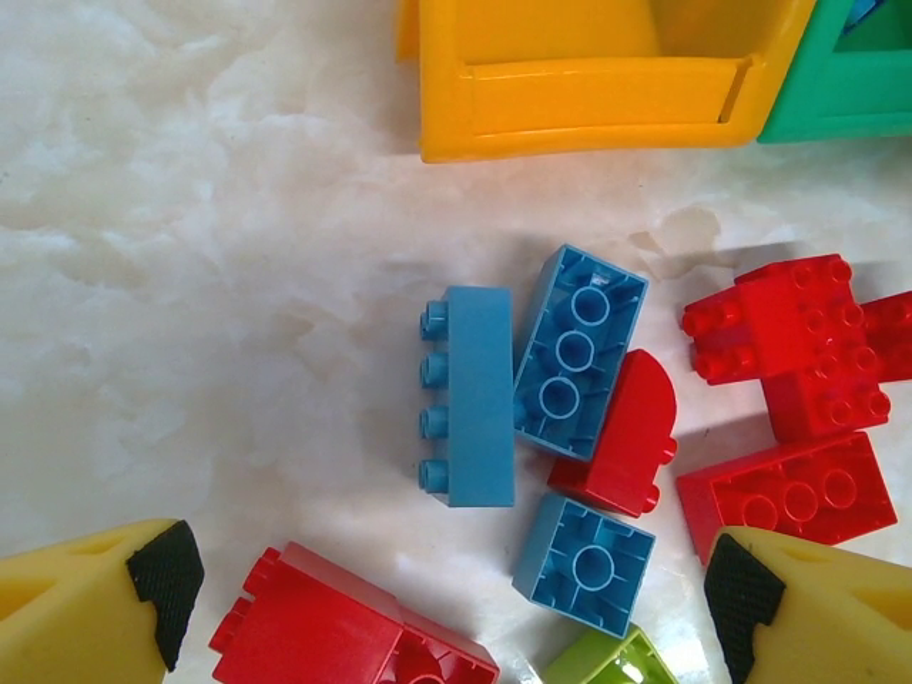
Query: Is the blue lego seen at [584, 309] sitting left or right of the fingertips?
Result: right
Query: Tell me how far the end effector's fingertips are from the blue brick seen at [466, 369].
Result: 7.3 cm
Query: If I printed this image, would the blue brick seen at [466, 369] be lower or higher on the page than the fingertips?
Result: higher
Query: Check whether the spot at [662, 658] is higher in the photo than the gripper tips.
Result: no
